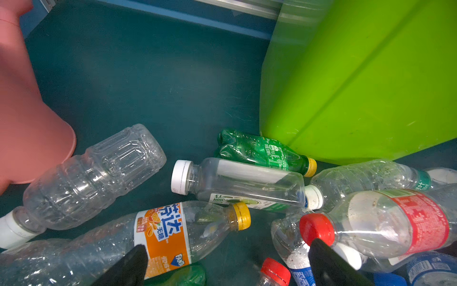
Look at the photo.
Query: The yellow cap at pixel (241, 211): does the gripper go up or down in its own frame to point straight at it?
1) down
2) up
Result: 1)
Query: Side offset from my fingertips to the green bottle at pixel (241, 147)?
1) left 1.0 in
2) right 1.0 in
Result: 2)
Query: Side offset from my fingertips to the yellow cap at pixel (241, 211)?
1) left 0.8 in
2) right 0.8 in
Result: 2)
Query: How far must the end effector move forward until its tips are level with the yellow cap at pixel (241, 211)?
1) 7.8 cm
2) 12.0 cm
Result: 1)
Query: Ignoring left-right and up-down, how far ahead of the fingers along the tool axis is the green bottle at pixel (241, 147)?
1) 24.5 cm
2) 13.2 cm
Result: 2)
